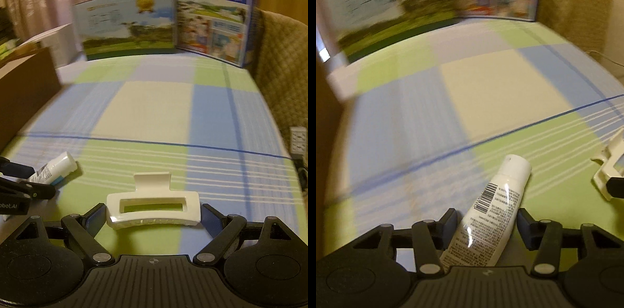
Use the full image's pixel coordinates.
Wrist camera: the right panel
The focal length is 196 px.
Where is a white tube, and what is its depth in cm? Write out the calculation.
Position in the image: (490, 209)
Opposite edges: (472, 205), (512, 229)
Size in pixels = sqrt((512 - 472)**2 + (229 - 205)**2) = 47 px
Real size ~ 3.5 cm
Distance from the camera = focal length * real size / size in pixels = 196 * 3.5 / 47 = 14.6 cm
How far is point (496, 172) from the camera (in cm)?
18.1
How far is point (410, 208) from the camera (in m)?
0.162
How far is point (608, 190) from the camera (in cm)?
14.7
